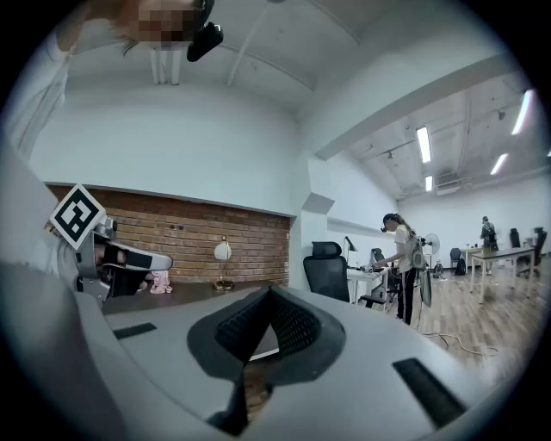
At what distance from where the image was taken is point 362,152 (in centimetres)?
229.2

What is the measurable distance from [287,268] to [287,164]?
1.149 meters

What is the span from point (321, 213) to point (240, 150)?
1.100m

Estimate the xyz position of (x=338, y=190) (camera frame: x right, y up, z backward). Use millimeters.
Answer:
(982, 493, -1843)

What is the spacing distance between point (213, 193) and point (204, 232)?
12.99 inches

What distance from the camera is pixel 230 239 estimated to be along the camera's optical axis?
111.2 centimetres

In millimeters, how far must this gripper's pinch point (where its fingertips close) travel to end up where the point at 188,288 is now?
995

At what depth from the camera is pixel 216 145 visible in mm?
1016

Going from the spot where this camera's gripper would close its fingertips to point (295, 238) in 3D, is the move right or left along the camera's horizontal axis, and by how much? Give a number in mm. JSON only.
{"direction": "right", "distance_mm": 228}

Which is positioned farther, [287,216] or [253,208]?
[287,216]

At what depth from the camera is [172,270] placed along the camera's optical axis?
2.727 feet

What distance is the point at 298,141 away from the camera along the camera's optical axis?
1.578 metres

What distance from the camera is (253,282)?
3.657 feet

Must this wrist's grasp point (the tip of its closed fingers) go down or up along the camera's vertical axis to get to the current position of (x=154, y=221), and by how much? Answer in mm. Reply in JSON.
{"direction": "up", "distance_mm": 63}

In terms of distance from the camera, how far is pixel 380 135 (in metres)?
1.764

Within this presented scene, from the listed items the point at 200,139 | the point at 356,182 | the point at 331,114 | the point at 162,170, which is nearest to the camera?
the point at 162,170

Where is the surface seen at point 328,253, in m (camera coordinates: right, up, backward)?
(0.533, -0.304, -1.217)

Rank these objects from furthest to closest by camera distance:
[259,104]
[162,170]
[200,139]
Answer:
[259,104], [200,139], [162,170]

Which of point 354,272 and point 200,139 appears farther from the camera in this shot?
point 354,272

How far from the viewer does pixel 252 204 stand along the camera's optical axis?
3.668 ft

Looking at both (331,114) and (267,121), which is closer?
(331,114)

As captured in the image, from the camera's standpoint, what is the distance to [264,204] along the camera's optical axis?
1.181m

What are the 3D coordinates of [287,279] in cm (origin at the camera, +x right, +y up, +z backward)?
(13.5, -61.0, -133.4)

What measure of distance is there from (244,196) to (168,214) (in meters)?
0.655

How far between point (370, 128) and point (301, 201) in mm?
983

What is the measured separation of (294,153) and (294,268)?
134.9 cm

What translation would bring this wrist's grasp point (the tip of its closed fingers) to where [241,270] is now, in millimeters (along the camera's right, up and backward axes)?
(-291, -379, -1008)
